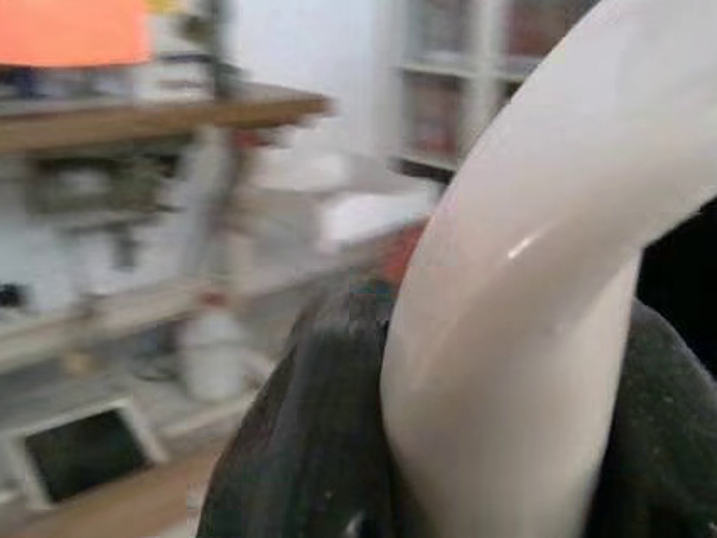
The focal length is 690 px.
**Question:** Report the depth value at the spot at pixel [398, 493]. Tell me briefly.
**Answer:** Somewhere near 6.4 centimetres.

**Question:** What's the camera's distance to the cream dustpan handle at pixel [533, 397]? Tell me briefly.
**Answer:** 5.5 centimetres or so.

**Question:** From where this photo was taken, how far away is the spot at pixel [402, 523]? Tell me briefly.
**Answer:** 6.6 centimetres from the camera.

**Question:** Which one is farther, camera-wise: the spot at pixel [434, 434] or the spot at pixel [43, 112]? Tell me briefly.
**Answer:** The spot at pixel [43, 112] is further.

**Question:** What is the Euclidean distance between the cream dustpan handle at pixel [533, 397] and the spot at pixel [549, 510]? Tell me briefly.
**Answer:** roughly 1.3 centimetres

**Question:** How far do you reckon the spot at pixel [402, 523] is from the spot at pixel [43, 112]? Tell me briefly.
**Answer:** Looks like 104.5 centimetres.

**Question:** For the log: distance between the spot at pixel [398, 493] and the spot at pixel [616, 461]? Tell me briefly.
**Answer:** I get 2.0 centimetres.

